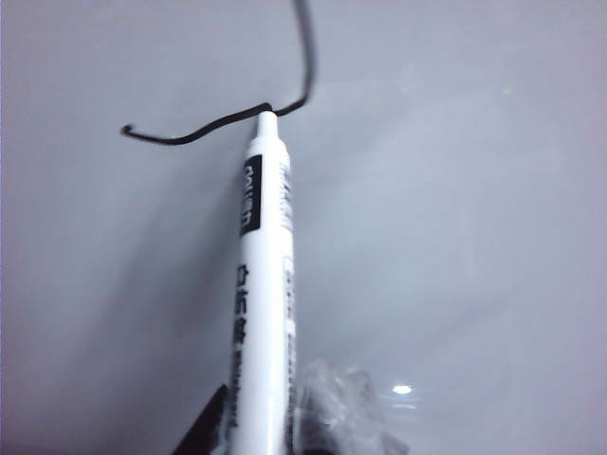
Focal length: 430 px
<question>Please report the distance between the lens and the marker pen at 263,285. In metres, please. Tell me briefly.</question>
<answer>Its depth is about 0.107 m.</answer>
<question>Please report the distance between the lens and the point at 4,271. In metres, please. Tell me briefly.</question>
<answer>Its depth is about 0.229 m.</answer>
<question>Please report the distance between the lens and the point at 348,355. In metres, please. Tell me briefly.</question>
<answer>Its depth is about 0.215 m.</answer>
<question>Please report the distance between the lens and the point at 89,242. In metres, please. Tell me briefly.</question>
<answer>Its depth is about 0.211 m.</answer>
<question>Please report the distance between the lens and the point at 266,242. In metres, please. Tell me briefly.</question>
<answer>Its depth is about 0.114 m.</answer>
